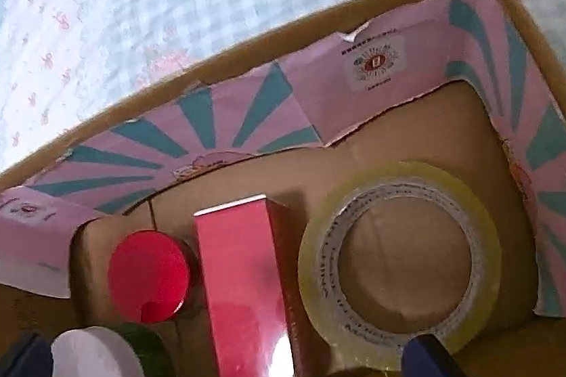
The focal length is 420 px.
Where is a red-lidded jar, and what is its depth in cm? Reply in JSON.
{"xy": [147, 275], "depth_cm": 22.3}
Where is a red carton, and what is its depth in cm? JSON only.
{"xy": [246, 302], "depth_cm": 20.0}
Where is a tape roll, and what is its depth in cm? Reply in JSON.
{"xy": [399, 258], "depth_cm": 20.4}
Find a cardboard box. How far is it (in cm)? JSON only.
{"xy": [562, 76], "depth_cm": 10.1}
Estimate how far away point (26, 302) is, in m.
0.246
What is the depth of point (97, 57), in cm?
31.9
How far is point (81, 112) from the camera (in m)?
0.318
